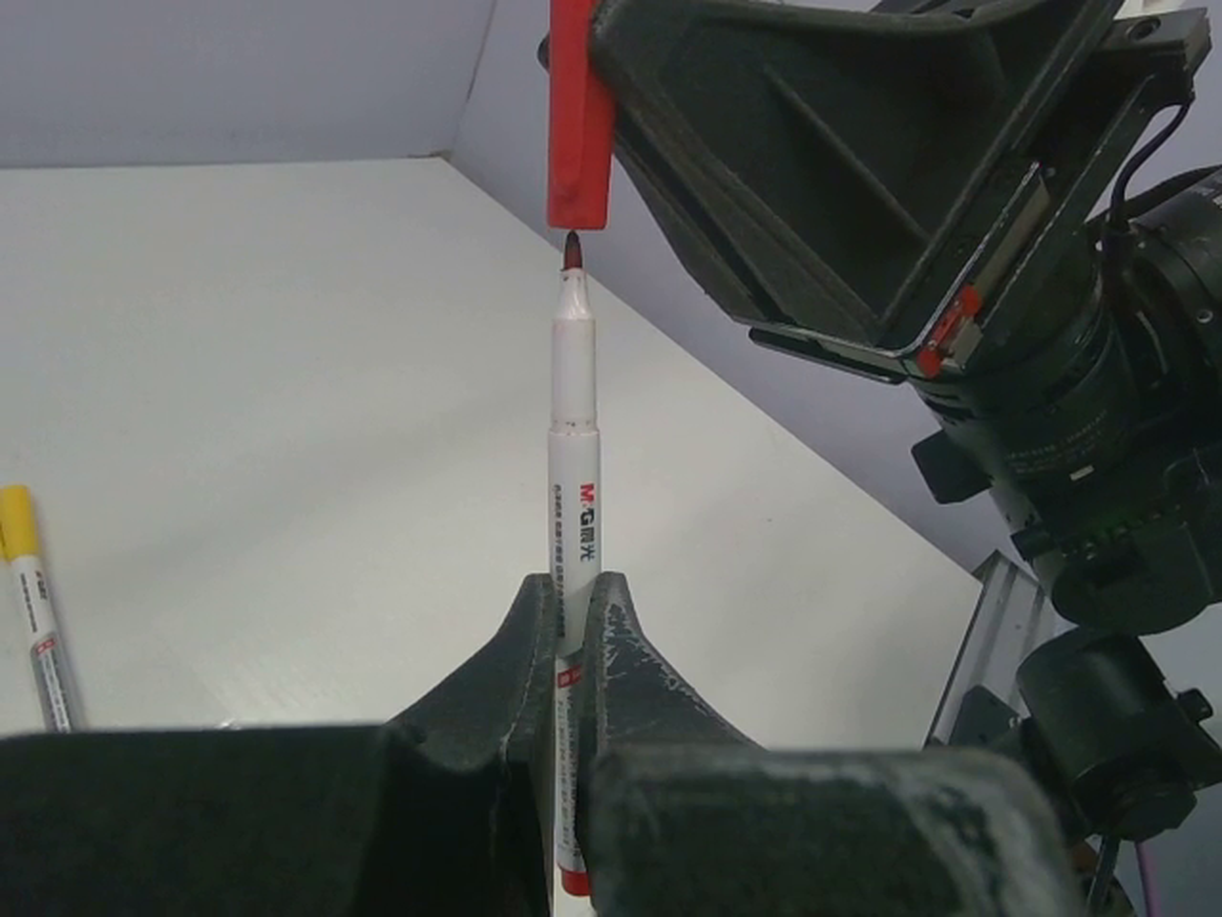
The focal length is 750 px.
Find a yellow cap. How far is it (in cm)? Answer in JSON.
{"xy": [20, 530], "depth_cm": 32.3}
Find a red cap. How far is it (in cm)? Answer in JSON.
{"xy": [583, 106], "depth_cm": 12.3}
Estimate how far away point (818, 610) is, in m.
0.527
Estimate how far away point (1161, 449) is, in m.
0.231
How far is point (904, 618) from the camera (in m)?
0.562
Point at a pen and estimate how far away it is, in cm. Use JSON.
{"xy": [575, 486], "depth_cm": 13.4}
